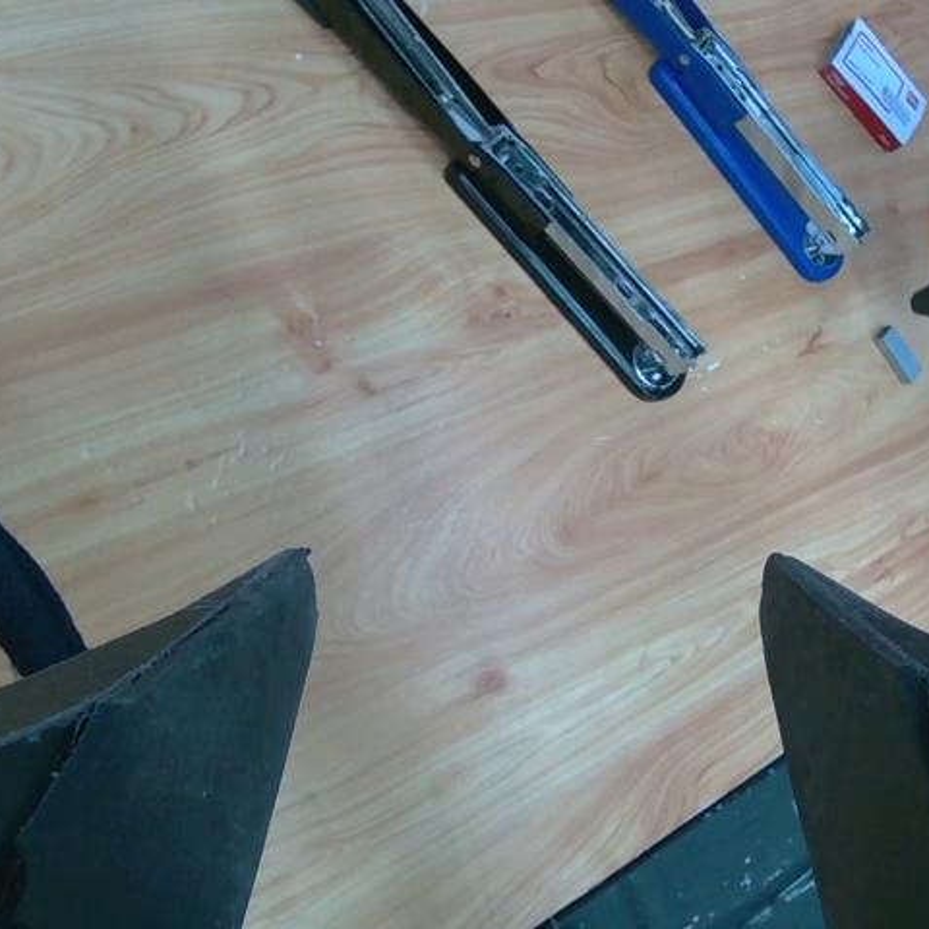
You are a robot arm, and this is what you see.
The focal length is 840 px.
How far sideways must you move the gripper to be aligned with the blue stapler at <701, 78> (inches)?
right by 3.1

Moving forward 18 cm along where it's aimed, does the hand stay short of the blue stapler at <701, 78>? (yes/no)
Yes.

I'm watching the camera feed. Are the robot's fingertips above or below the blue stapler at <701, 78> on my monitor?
Below.

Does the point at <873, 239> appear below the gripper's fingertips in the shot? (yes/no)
No.

